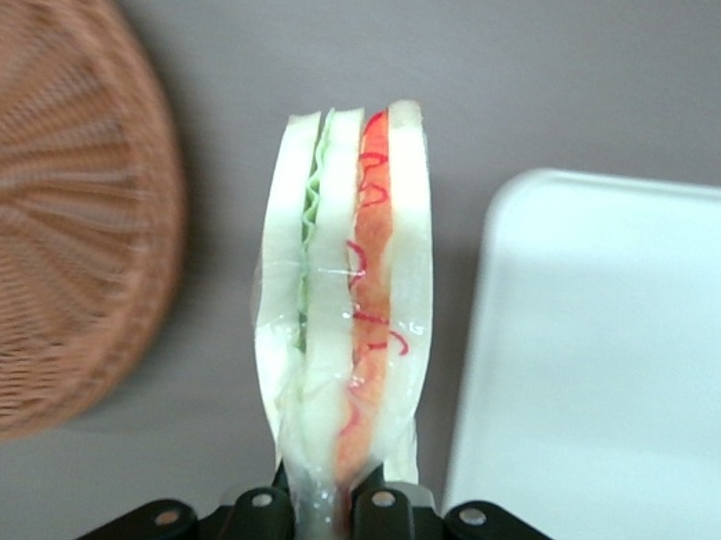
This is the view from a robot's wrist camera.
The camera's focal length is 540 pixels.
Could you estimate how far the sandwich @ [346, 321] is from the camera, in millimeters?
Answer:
I'd say 137 millimeters.
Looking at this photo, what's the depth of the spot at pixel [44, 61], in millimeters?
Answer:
The spot at pixel [44, 61] sits about 299 millimeters away.
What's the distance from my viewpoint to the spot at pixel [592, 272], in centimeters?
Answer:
Looks like 31.7 centimeters.
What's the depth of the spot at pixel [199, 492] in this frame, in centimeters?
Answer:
Roughly 36.8 centimeters from the viewpoint.
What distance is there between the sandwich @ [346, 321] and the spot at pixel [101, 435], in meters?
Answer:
0.301 meters
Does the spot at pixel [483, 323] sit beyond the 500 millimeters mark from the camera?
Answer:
nope
